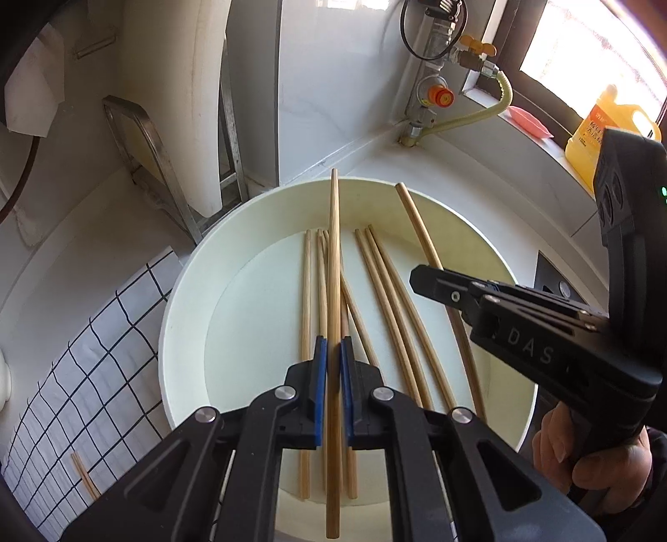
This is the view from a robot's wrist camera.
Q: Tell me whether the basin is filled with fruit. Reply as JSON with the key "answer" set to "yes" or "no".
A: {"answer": "no"}
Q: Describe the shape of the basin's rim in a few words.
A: Round, roughly circular
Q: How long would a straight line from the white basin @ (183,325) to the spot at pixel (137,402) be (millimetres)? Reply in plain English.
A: The white basin @ (183,325) and the spot at pixel (137,402) are 120 mm apart.
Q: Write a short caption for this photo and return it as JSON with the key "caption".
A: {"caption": "A hand-held gripper holding a wooden chopstick above a pale basin with more chopsticks in it"}
